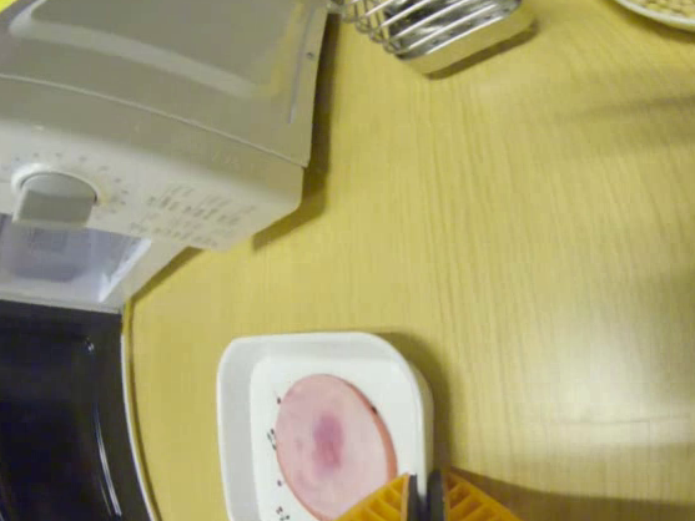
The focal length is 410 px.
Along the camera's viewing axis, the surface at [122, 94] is 14.0 cm out.
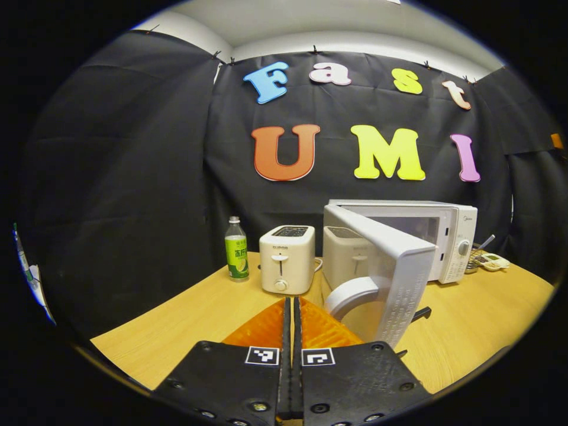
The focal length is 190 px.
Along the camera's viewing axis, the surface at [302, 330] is 9.1 cm out.
